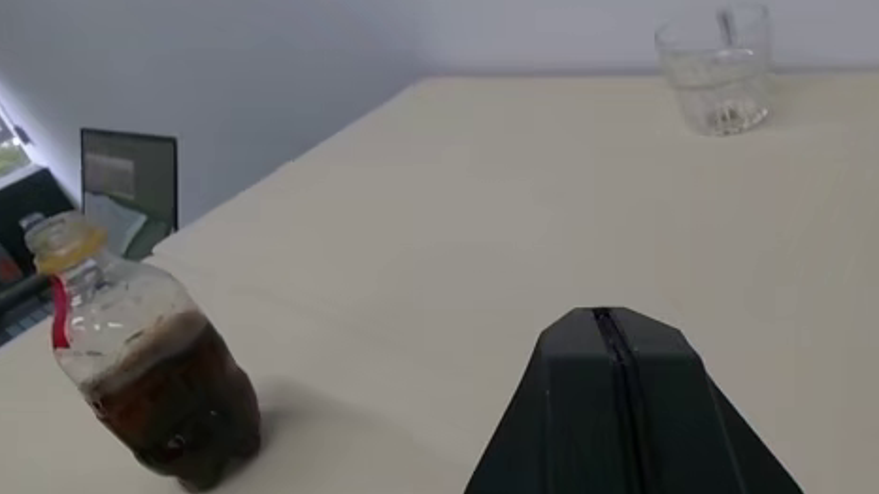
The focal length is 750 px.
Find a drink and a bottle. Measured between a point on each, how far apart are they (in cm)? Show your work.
Drink: at (180, 402), depth ≈ 36.8 cm
Bottle: at (138, 345), depth ≈ 35.2 cm
Gap across the image ≈ 3.2 cm
Depth gap = 36.8 - 35.2 = 1.6 cm
Distance = √(gap across the image² + depth gap²) = √(3.2² + 1.6²) = 3.6 cm
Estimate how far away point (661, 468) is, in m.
0.064
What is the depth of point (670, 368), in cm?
7.4
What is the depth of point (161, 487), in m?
0.401
